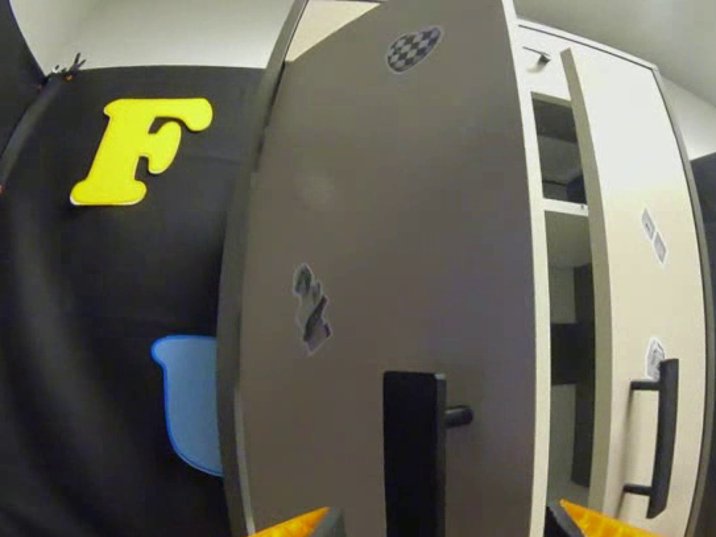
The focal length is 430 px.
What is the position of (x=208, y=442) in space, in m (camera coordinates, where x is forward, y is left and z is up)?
(0.736, 0.311, -0.374)

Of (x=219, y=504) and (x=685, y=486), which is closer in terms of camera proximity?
(x=685, y=486)

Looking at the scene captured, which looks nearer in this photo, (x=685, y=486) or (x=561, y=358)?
(x=685, y=486)

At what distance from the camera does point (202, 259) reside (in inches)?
31.27

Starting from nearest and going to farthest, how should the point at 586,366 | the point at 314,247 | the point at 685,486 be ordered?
the point at 314,247 → the point at 685,486 → the point at 586,366

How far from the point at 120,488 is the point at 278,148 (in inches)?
31.78

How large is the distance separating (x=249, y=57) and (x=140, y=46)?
0.299m

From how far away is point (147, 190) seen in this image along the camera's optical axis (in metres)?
0.777

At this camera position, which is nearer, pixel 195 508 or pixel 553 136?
pixel 553 136

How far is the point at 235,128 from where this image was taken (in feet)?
2.790

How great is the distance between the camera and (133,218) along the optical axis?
2.503ft

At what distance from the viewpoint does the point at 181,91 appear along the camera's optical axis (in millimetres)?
819

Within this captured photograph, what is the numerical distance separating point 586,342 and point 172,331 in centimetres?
76.0

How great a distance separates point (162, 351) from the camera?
74.5 cm

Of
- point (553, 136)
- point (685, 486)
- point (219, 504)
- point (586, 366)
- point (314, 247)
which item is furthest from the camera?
point (219, 504)

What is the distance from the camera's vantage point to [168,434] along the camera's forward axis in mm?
718

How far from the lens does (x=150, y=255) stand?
30.15 inches

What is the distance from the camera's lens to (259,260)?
1.156 ft

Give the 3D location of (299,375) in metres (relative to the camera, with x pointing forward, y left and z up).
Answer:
(0.277, 0.041, -0.081)

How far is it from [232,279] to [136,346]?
511mm

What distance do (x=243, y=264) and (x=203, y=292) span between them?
0.461 m

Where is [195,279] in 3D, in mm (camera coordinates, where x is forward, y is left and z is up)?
(784, 319, -16)

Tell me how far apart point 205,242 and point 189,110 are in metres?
0.342
